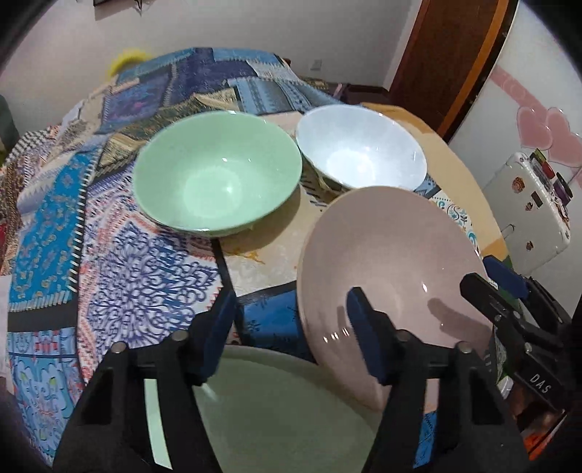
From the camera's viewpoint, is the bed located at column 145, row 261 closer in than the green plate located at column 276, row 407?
No
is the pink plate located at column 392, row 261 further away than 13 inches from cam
No
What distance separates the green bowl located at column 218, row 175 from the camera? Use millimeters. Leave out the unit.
209
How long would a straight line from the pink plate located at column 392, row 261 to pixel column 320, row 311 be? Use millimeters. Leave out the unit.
86
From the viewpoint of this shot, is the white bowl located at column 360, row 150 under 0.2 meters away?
No
